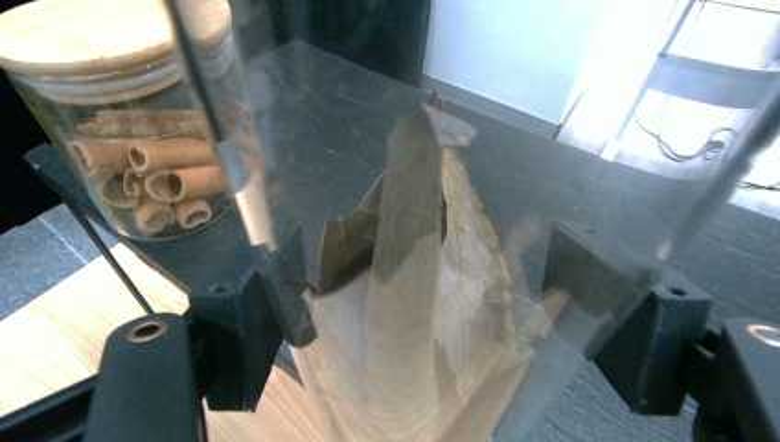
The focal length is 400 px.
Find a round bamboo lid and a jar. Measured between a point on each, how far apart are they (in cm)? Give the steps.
Round bamboo lid: at (67, 37), depth ≈ 12.8 cm
Jar: at (87, 59), depth ≈ 12.2 cm
Offset across the image ≈ 1.4 cm
Depth offset = 12.8 - 12.2 = 0.6 cm
Straight-line distance = √(offset across the image² + depth offset²) = √(1.4² + 0.6²) = 1.5 cm
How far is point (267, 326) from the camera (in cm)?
8.4
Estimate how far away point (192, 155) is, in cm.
16.8
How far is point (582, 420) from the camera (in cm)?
13.3
